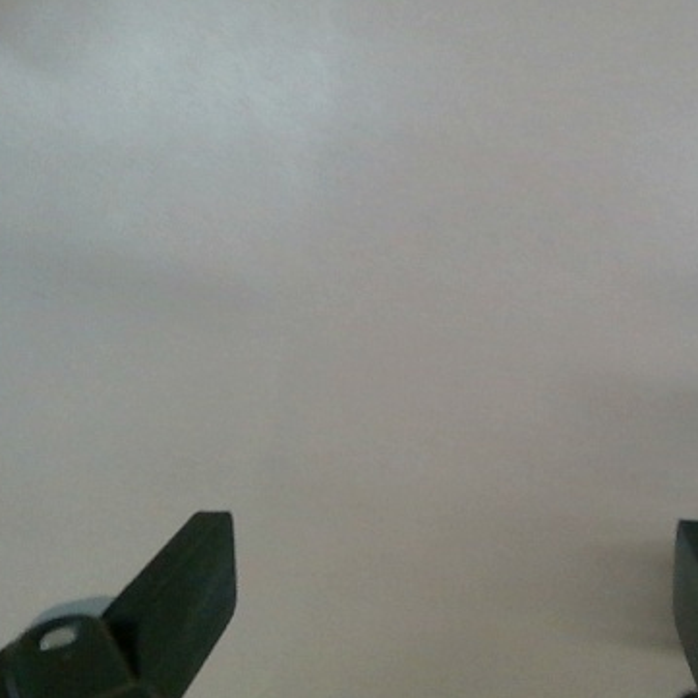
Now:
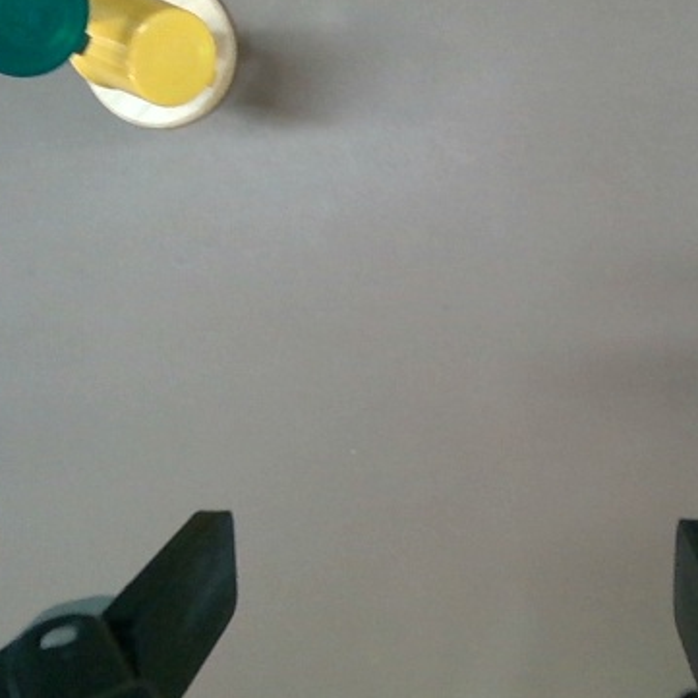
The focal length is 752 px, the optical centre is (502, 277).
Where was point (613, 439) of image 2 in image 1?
[197, 487]
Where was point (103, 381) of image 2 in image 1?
out of view
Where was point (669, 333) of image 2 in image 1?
[283, 388]
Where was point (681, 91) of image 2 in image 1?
[355, 122]
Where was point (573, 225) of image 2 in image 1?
[200, 238]
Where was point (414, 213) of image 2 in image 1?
[24, 176]
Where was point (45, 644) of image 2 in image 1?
on the gripper
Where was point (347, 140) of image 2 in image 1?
out of view
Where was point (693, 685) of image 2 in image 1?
on the gripper
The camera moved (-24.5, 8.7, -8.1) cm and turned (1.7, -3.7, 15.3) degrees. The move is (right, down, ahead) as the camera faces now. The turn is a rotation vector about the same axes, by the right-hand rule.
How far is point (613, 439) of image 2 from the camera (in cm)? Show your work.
In image 1: (197, 487)
Lens distortion: small
Without the rotation = (197, 487) rotated by (-1.7, 3.7, -15.3) degrees = (317, 572)
Shift in x = 317 − 613 = -296 px
Pixels from centre = 317 − 502 = -185 px
Depth = (focal length × move right − pixels from centre × move ahead) / shift = (752 × (-24.5) − (-185) × (-8.1)) / (-296) = (-18424 − 1498.5) / (-296) = -19922.5 / (-296) = 67.3 cm
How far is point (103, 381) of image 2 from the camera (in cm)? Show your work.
In image 1: out of view, so can't triangulate
Depth ≈ 67.7 cm
